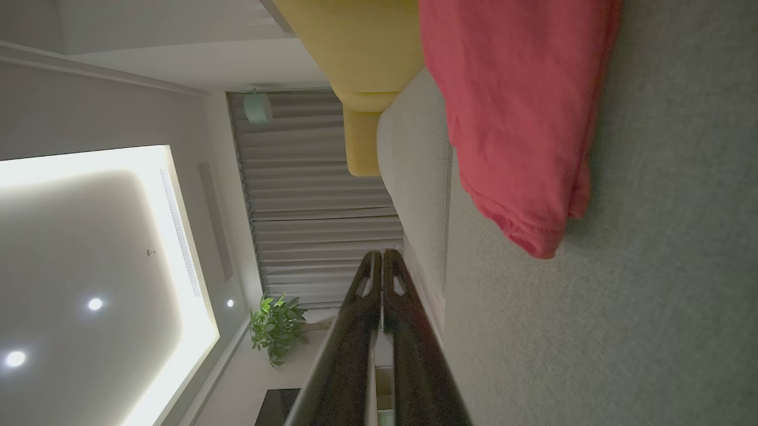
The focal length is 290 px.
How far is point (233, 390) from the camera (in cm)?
301.5
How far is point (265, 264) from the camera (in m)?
4.087
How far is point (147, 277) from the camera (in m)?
2.430
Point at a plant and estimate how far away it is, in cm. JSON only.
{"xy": [277, 320], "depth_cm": 343.2}
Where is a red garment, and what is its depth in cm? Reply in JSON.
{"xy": [517, 54], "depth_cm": 15.0}
